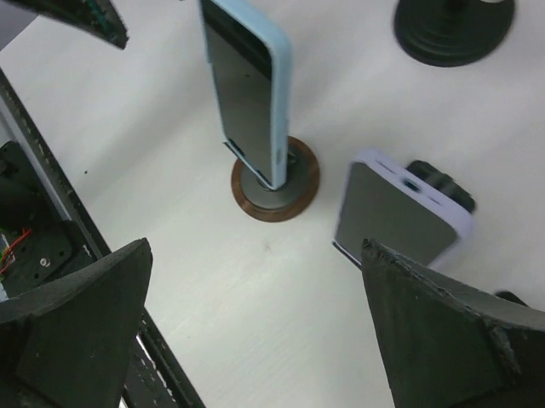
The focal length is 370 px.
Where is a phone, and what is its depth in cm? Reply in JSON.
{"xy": [397, 212], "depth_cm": 21.3}
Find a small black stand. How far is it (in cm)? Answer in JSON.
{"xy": [450, 31], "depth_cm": 35.8}
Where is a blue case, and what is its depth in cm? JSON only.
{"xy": [254, 21], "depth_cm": 18.5}
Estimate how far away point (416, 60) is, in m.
0.375
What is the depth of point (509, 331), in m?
0.062
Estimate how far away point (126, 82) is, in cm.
46.6
